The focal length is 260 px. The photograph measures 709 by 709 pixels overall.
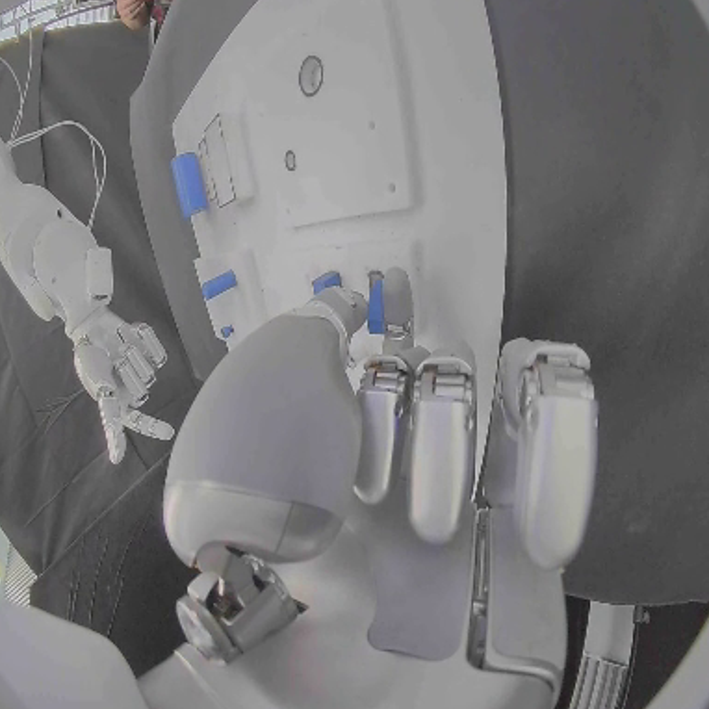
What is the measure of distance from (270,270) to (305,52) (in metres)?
0.16

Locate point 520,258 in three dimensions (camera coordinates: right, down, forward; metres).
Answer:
(0.093, -0.041, 0.118)

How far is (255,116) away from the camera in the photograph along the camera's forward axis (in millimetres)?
162

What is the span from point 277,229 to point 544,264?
20.3 centimetres

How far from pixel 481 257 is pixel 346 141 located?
97 millimetres

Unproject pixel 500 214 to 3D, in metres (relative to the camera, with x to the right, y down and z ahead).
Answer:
(0.077, -0.057, 0.110)

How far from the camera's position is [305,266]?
0.19 meters

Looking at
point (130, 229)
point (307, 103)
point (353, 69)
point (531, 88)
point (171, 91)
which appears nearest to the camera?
point (531, 88)

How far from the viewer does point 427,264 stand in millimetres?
145

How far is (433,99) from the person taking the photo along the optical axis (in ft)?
0.33

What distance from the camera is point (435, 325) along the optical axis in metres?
0.16

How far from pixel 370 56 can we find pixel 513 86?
0.258ft

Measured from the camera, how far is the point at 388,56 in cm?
9.5

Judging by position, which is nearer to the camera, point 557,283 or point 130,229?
point 557,283

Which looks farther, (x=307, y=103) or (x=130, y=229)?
(x=130, y=229)

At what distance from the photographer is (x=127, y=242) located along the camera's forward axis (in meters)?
0.72

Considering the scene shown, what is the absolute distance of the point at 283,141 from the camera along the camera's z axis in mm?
154
